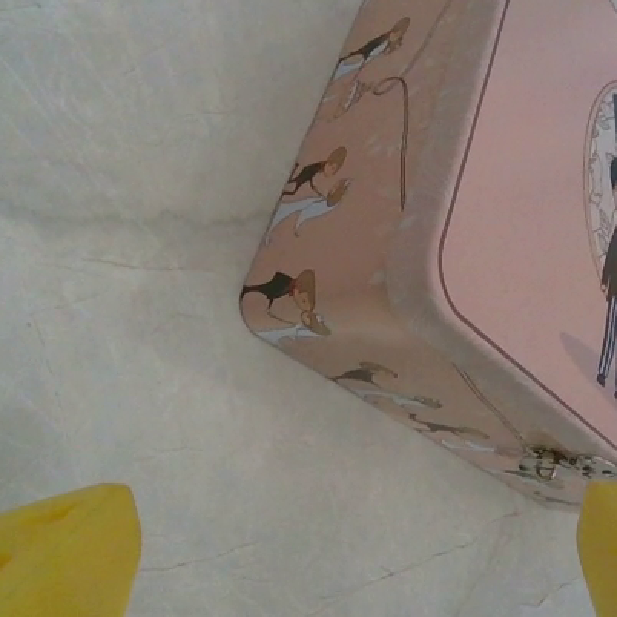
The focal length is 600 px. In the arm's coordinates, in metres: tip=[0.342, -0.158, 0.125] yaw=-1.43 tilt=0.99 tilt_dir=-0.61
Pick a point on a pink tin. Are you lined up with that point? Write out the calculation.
Pink tin: at (501, 254)
Where the gripper would land, going straight down: (79, 471)
Gap right in the picture ≈ 0.074 m
Gap up in the picture ≈ 0.058 m
Picture right, in the arm's axes = (cos(yaw), sin(yaw)) = (cos(-1.43), sin(-1.43)) = (0.140, -0.990)
Picture up, in the arm's axes = (-sin(yaw), cos(yaw)) = (0.990, 0.140)
Move = gap right · picture right + gap up · picture up = 0.074 · (0.140, -0.990) + 0.058 · (0.990, 0.140) = (0.068, -0.065) m
Target = tip + move = (0.342, -0.158) + (0.068, -0.065) = (0.410, -0.223) m
Distance to move = √(0.068² + (-0.065)²) = 0.094 m
Lined up (within 0.02 m)? 0.094 ≥ 0.02, so no
